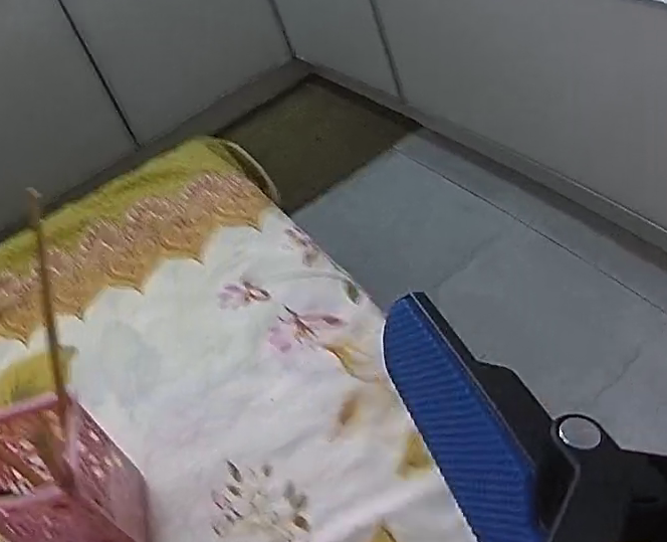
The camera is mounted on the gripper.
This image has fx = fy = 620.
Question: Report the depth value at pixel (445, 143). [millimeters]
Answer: 1098 millimeters

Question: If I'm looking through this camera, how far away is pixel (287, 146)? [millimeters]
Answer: 1243 millimeters

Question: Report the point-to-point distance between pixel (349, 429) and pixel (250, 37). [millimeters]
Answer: 1065 millimeters

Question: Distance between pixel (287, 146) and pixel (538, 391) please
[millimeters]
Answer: 747 millimeters

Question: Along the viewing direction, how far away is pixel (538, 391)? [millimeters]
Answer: 720 millimeters

